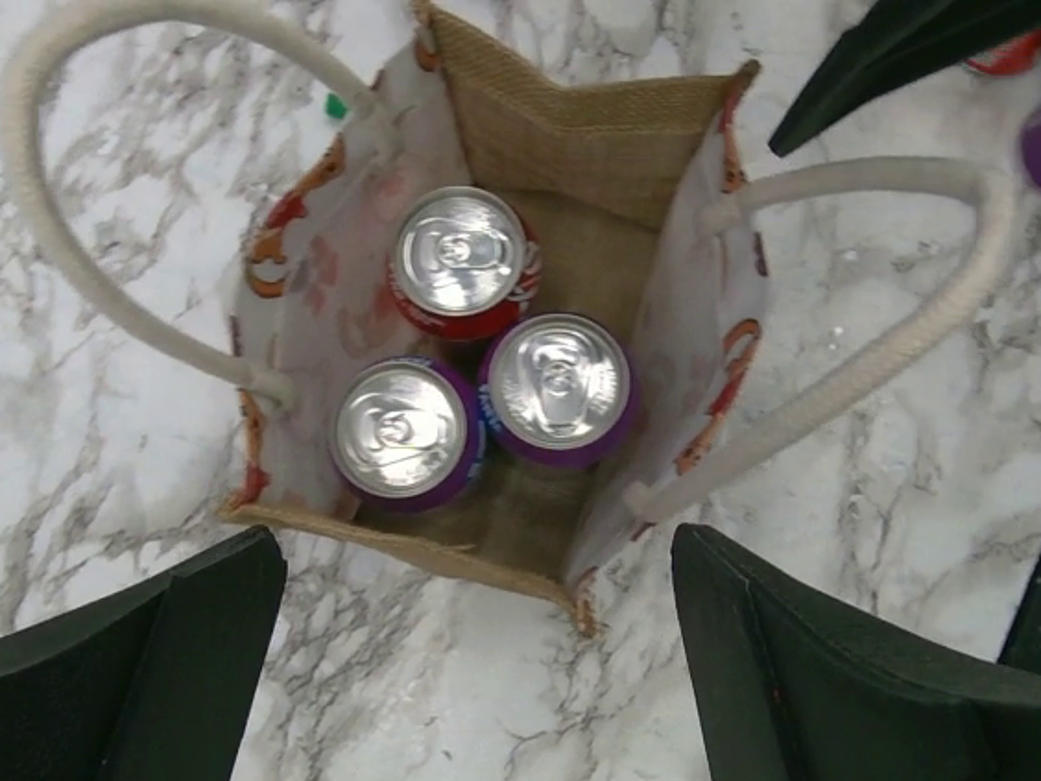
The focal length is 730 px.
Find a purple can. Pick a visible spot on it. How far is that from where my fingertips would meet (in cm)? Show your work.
Where the fingertips would meet: pixel (475, 543), depth ≈ 14.9 cm
Purple can: pixel (406, 429), depth ≈ 28.4 cm
Forward = object depth − fingertip depth = 28.4 − 14.9 = 13.5 cm
Right of the fingertips ≈ -3.3 cm
Down from the fingertips ≈ -2.8 cm
Total distance = √(forward² + right² + down²) = √(13.5² + (-3.3)² + (-2.8)²) = 14.2 cm
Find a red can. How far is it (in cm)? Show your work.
Pixel: (464, 259)
Opposite edges: (432, 332), (499, 199)
Size in pixels = √((499 − 432)² + (332 − 199)²) = 149 px
True size ≈ 6.0 cm
Depth = focal length × true size / size in pixels = 730 × 6.0 / 149 = 29.4 cm
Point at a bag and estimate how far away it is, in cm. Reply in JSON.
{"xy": [634, 192], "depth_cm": 33.9}
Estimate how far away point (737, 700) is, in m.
0.110
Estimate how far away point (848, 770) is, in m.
0.075
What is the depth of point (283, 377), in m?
0.273
